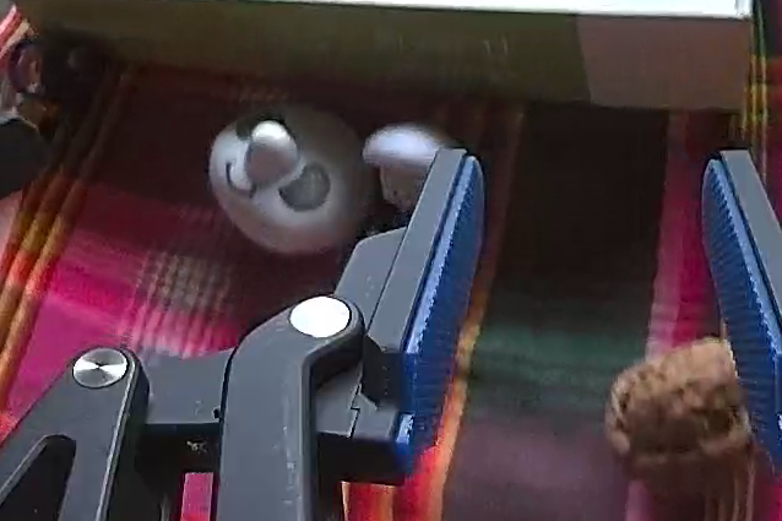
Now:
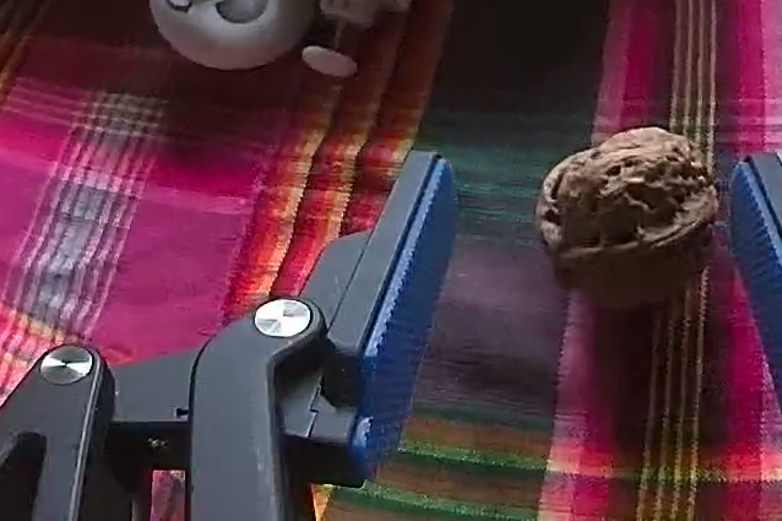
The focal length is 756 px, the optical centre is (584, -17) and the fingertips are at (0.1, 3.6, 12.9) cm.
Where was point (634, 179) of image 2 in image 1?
[697, 401]
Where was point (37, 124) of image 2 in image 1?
[99, 279]
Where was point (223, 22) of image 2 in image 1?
[286, 208]
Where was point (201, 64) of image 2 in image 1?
[264, 245]
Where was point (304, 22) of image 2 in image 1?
[365, 205]
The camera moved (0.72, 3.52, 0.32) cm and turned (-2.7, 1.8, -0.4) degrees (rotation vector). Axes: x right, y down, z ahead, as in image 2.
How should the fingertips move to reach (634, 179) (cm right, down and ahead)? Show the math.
In image 1: (697, 401)
Lens distortion: too large to triangulate
Depth ≈ 11.0 cm
Right of the camera = (x - centre x) · depth / focal length = (634 - 584) · 11.0 / 756 = 0.7 cm
Down from the camera = (y - centre y) · depth / focal length = (179 - (-17)) · 11.0 / 756 = 2.9 cm
From the fingertips = (right, down, depth) - fingertips = (0.7, 2.9, 11.0) - (0.1, 3.6, 12.9) = (0.6, -0.7, -1.9) cm
Would the fingertips close on that exact spot? maybe
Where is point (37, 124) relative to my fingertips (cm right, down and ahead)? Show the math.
In image 1: (99, 279)
Lens distortion: too large to triangulate
Depth ≈ 16.0 cm
Right of the camera ≈ -14.6 cm
Down from the camera ≈ 3.8 cm
From the fingertips = (right, down, depth) - fingertips = (-14.6, 3.8, 16.0) - (0.1, 3.6, 12.9) = (-14.7, 0.2, 3.1) cm
Would the fingertips close on that exact spot? no
